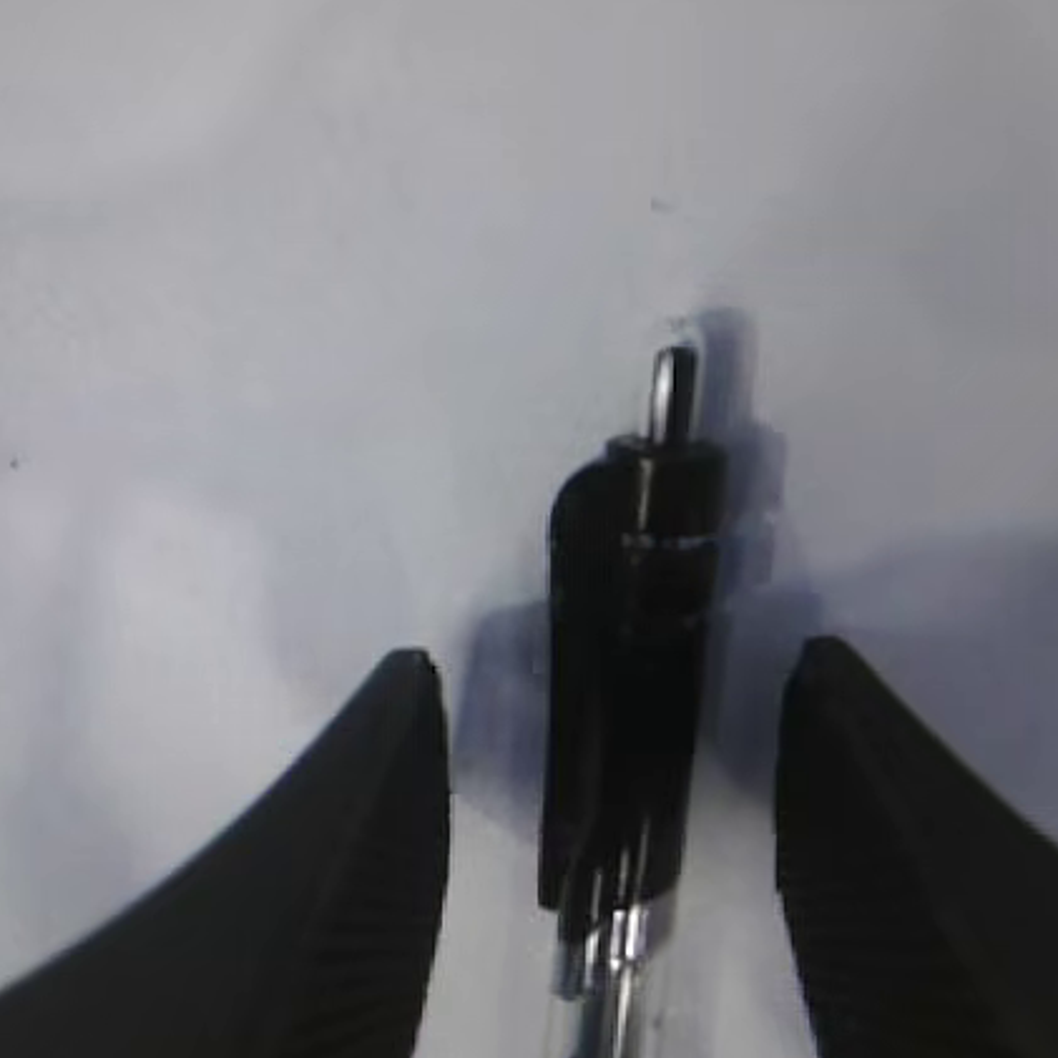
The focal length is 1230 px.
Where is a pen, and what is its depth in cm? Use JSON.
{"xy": [632, 534], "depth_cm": 11.2}
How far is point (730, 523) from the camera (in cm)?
12.0
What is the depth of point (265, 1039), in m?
0.06
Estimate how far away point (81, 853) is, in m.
0.14
